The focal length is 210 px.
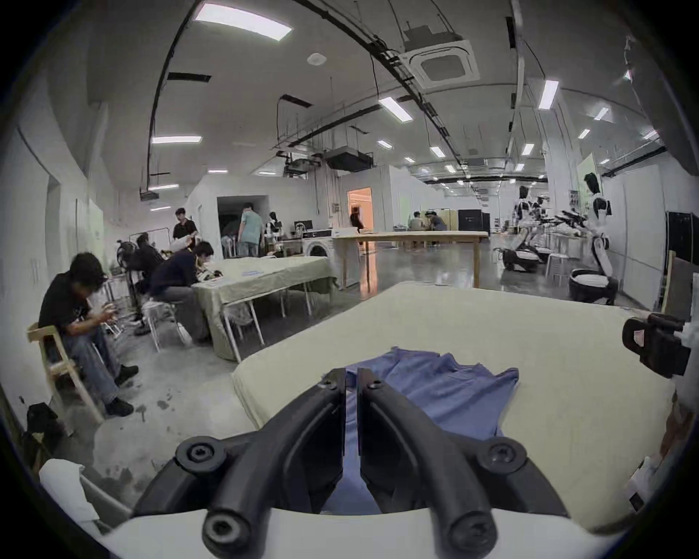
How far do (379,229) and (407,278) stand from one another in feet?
14.568

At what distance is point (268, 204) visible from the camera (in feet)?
21.754

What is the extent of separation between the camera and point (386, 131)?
6956 millimetres

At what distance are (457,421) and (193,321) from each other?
186.8 centimetres

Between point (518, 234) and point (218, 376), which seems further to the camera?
point (518, 234)

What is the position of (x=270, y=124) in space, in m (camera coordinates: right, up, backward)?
(-2.826, 5.555, -5.685)

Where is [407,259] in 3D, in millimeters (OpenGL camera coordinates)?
(1524, 548, -5292)

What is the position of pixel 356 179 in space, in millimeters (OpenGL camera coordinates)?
(276, 3917, -7495)

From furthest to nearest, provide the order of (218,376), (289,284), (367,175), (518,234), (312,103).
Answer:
(367,175) > (312,103) > (518,234) > (289,284) > (218,376)

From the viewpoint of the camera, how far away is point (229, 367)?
1.230 m

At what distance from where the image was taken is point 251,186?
240.65 inches

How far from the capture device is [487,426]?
27.0 centimetres

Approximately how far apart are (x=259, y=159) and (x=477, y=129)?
851.7 centimetres

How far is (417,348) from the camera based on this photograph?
2.009ft

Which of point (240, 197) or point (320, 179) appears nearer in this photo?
point (240, 197)

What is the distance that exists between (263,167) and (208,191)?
2.645 metres

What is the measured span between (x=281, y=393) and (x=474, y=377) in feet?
1.555

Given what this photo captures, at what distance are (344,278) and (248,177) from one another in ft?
19.284

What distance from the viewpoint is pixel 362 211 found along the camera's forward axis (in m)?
7.919

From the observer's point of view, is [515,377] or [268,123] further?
[268,123]

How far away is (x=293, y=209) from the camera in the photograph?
7.335 m

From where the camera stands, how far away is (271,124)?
5.661m

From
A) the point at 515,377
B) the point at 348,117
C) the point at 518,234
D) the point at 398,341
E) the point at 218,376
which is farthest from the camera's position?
the point at 348,117
